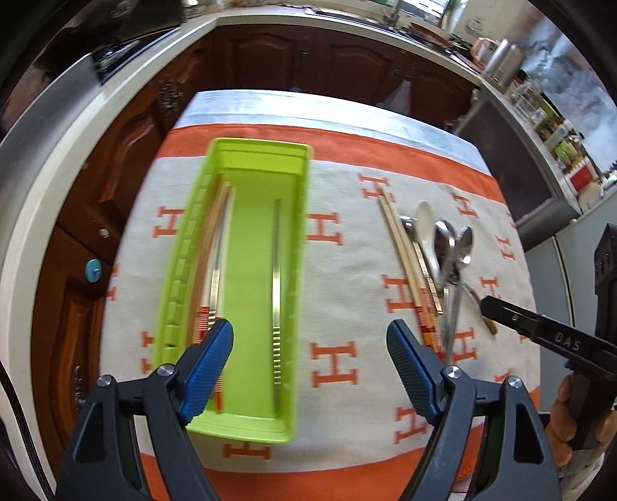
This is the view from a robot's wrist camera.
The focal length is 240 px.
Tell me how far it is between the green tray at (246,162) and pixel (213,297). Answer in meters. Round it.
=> 0.17
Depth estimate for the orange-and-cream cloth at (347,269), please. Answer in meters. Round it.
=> 0.26
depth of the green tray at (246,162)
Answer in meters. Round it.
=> 0.28
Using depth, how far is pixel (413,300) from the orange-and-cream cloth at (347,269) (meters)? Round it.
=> 0.09
